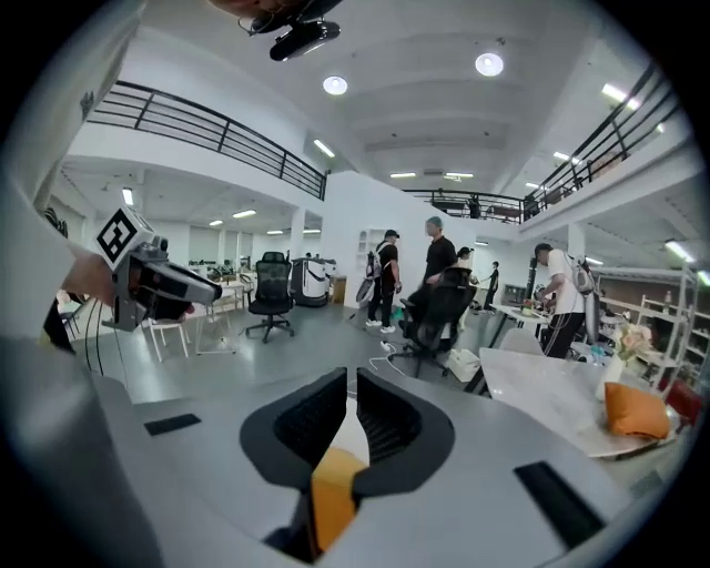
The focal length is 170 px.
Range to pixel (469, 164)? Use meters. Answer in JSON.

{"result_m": 5.17}

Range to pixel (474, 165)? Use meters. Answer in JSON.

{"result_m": 5.14}

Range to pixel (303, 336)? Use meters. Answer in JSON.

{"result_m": 2.25}

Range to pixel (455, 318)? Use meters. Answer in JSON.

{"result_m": 1.40}

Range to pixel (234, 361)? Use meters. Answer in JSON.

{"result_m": 1.46}

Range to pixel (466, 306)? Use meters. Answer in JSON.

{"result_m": 1.37}

